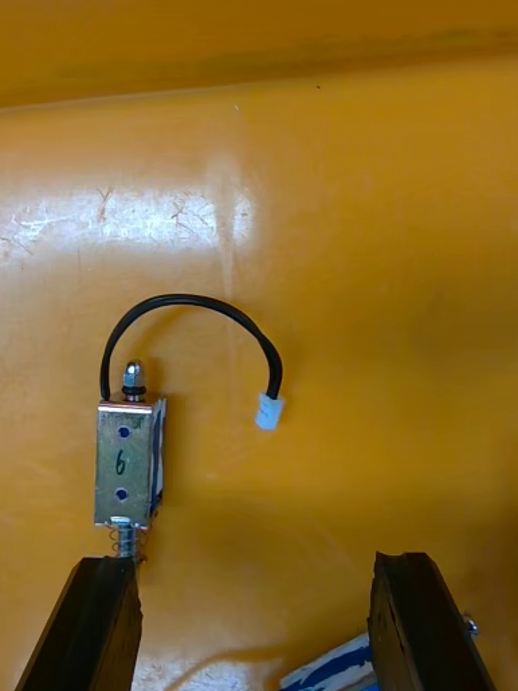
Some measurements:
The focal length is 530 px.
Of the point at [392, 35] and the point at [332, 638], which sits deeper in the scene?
The point at [332, 638].

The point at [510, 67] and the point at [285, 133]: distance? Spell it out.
Fifty-seven millimetres.

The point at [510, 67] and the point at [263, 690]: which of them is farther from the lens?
The point at [263, 690].

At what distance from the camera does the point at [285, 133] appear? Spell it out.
One hundred thirty millimetres.

